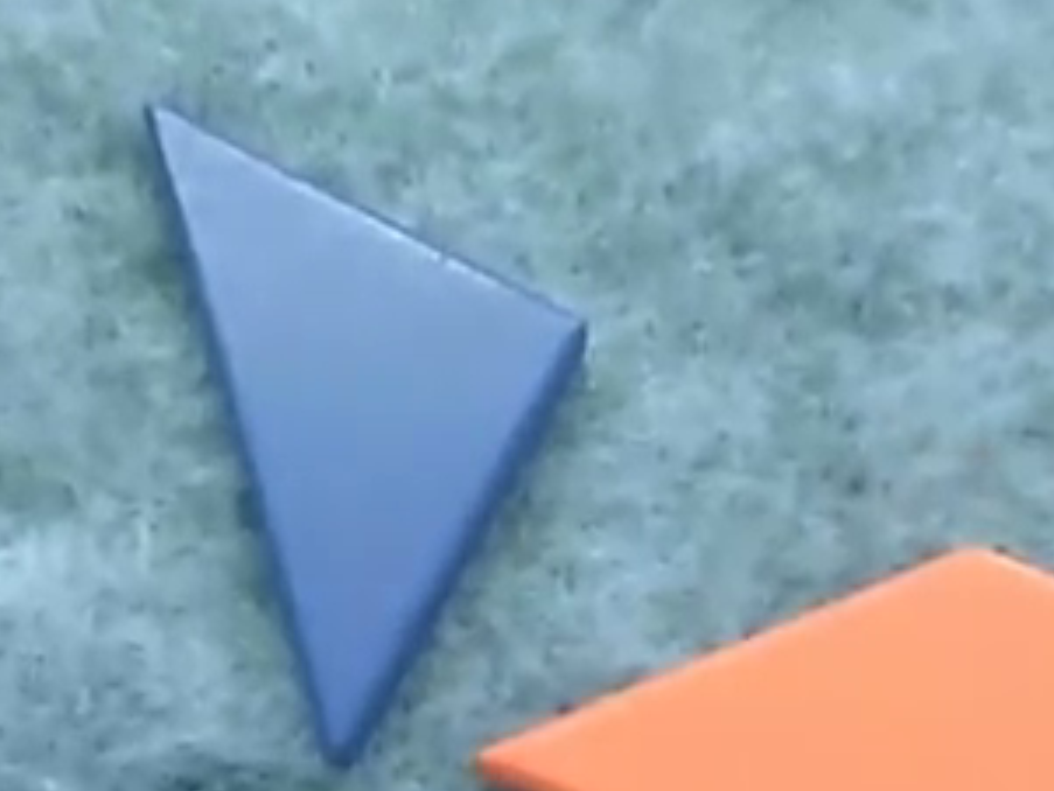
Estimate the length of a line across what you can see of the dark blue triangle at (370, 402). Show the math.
Physical span ≈ 3.5 cm
Edges: (236, 439), (583, 344)
Span in the image = √((583 - 236)² + (439 - 344)²) = 360 px
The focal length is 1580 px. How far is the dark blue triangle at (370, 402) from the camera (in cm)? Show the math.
Distance from the camera = focal length · physical span / span in the image = 1580 · 3.5 / 360 = 15.4 cm
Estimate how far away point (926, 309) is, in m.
0.161
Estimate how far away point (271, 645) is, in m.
0.152
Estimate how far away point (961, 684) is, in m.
0.144
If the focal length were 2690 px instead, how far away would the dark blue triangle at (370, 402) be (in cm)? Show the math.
Distance from the camera = focal length · physical span / span in the image = 2690 · 3.5 / 360 = 26.2 cm
